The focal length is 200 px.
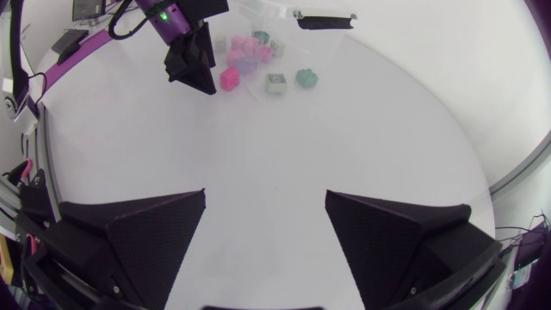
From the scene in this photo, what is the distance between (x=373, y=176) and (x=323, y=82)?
0.218 meters

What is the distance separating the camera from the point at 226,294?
167mm

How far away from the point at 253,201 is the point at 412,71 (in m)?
0.665

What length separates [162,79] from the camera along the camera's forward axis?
33.9 centimetres

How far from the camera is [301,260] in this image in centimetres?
19.9

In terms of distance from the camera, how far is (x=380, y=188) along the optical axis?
0.866 ft

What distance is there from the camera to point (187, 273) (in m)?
0.174

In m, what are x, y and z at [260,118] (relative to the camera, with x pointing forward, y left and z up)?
(0.309, 0.012, 0.042)

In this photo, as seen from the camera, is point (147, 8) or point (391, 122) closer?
point (147, 8)

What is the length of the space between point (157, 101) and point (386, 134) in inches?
16.91

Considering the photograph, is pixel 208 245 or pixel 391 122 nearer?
pixel 208 245

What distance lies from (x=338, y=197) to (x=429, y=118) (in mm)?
515

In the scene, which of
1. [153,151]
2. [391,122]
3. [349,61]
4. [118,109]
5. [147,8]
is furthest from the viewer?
[349,61]

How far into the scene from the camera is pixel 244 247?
202mm

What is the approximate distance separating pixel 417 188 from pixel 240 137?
32.3 cm

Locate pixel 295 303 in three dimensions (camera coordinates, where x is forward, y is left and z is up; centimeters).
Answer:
(16.8, -3.2, -18.1)

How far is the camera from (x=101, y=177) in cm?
21.3

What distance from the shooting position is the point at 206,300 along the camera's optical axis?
15.9 centimetres

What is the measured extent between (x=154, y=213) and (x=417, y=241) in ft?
0.269

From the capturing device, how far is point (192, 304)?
6.02 inches

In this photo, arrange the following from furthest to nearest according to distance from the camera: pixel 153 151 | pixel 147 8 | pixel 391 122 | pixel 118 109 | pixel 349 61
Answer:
pixel 349 61, pixel 391 122, pixel 118 109, pixel 153 151, pixel 147 8

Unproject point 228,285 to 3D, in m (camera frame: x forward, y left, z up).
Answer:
(0.174, 0.043, -0.156)
